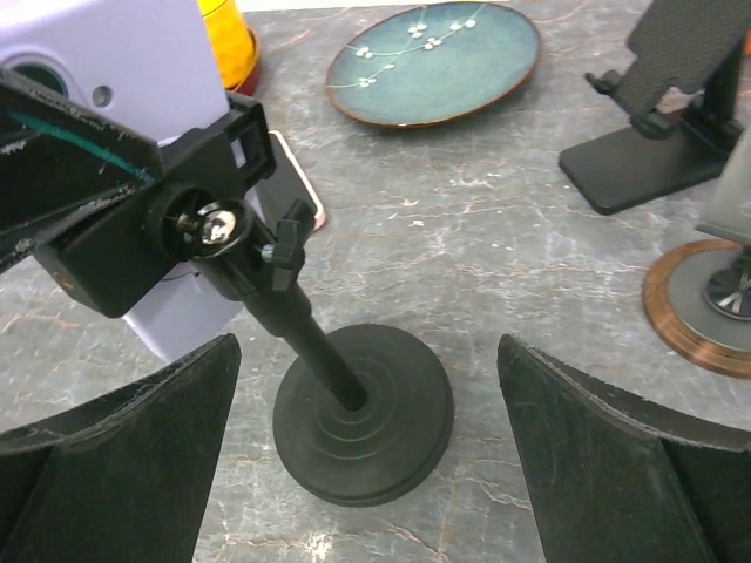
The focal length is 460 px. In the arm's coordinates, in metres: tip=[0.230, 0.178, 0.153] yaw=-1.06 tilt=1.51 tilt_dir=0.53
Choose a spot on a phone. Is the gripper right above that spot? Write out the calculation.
Phone: pixel (112, 53)
Going straight down, the gripper lands at: (427, 462)
Offset right in the image ≈ -0.055 m
Offset up in the image ≈ 0.059 m
Image right, in the arm's axes = (cos(yaw), sin(yaw)) = (cos(-1.06), sin(-1.06)) = (0.489, -0.872)
Image up, in the arm's axes = (-sin(yaw), cos(yaw)) = (0.872, 0.489)
Move = offset right * image right + offset up * image up = -0.055 * (0.489, -0.872) + 0.059 * (0.872, 0.489) = (0.025, 0.077) m
New position = tip + move = (0.230, 0.178) + (0.025, 0.077) = (0.255, 0.255) m
Distance to move = sqrt(0.025^2 + 0.077^2) = 0.081 m
Lined up (within 0.02 m)? 0.081 >= 0.02, so no
